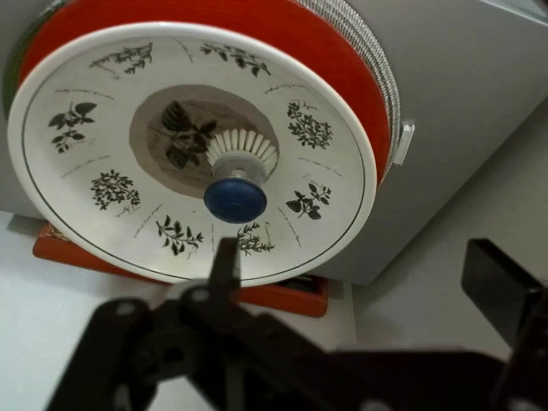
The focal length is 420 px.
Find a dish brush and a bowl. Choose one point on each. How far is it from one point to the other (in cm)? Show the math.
Dish brush: at (235, 200), depth ≈ 38.5 cm
Bowl: at (46, 188), depth ≈ 40.6 cm
Offset across the image ≈ 18.5 cm
Depth offset = 40.6 − 38.5 = 2.1 cm
Straight-line distance = √(offset across the image² + depth offset²) = √(18.5² + 2.1²) = 18.6 cm
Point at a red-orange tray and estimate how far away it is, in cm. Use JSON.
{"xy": [285, 299], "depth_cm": 61.8}
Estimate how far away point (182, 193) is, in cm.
47.7
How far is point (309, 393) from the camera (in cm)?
7.3
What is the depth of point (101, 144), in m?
0.418
